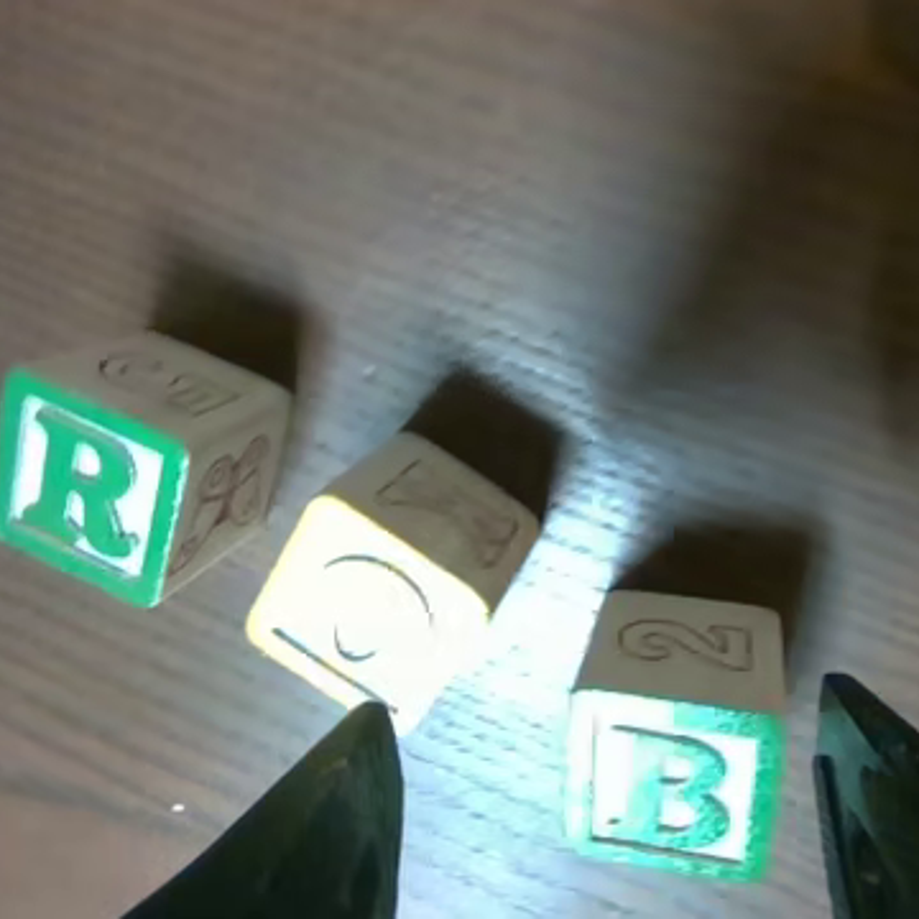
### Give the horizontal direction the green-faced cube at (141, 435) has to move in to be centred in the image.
right

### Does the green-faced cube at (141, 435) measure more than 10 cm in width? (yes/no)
no

